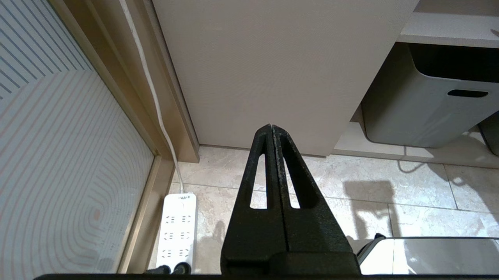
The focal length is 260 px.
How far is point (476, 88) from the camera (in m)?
0.536
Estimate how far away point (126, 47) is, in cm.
42.8
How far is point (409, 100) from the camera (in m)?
0.600
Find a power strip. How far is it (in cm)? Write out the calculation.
Position in the image: (177, 230)
Opposite edges: (160, 230), (195, 233)
Size in the image = √((195 − 160)² + (233 − 230)²) = 35 px
Physical size ≈ 9.4 cm
Depth = focal length × physical size ÷ size in the image = 260 × 9.4 ÷ 35 = 69.8 cm
